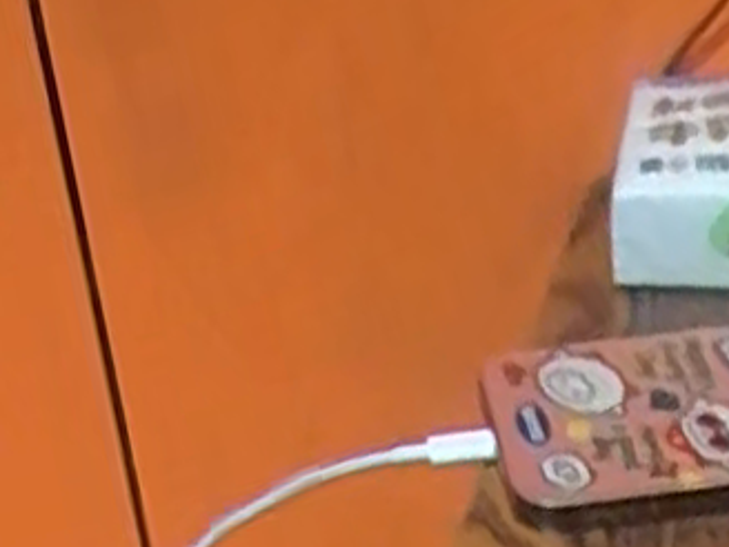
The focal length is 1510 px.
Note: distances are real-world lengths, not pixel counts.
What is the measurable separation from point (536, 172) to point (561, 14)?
8.2 cm

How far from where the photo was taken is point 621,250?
0.43m

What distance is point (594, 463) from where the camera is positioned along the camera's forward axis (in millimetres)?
358

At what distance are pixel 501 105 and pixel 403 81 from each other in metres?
0.07

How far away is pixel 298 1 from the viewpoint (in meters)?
0.35

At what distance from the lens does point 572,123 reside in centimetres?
55.9

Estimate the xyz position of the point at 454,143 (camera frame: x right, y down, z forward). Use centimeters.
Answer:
(3.0, -4.4, 51.2)

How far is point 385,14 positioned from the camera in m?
0.41

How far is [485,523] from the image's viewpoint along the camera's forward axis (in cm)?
35.3

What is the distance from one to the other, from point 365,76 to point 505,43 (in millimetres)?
75

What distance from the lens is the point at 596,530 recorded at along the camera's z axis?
13.71 inches

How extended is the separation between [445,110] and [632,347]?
127mm

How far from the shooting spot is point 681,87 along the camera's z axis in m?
0.45

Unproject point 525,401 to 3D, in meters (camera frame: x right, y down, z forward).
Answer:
(0.040, 0.032, 0.376)

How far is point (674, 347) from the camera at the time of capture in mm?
390

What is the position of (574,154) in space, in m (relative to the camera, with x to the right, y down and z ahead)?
(0.080, -0.045, 0.578)

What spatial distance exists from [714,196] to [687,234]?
13mm

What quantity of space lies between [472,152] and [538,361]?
15.1 centimetres
